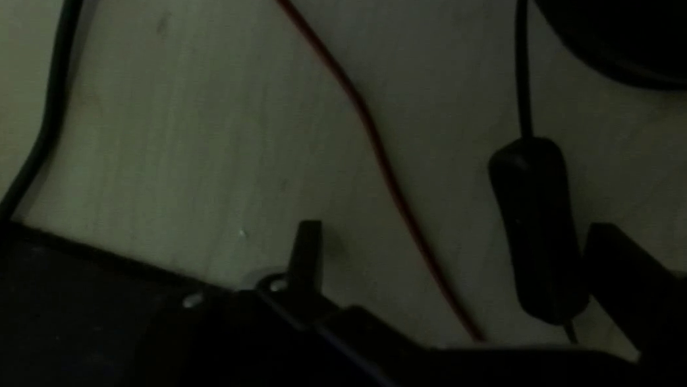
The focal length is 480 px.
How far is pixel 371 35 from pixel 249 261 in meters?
0.08

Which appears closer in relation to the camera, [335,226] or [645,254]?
[645,254]

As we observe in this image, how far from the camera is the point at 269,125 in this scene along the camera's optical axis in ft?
0.50

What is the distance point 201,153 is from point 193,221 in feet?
0.07

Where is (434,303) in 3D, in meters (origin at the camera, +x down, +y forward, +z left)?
(0.038, 0.165, -0.031)

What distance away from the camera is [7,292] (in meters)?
0.16

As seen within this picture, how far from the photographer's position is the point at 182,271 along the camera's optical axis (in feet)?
0.53

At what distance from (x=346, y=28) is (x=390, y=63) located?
0.66 inches

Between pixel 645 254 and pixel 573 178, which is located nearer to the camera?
pixel 645 254

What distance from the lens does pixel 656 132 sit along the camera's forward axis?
15.4 centimetres

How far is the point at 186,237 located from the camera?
15.9 centimetres

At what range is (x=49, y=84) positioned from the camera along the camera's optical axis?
0.15 metres

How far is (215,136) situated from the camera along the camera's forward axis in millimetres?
152

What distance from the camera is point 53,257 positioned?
0.521ft

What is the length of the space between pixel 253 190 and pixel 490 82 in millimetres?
82

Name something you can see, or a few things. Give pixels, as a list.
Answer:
- likely cord switch (538, 231)

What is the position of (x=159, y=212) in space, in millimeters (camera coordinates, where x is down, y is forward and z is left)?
(6, 157, 59)
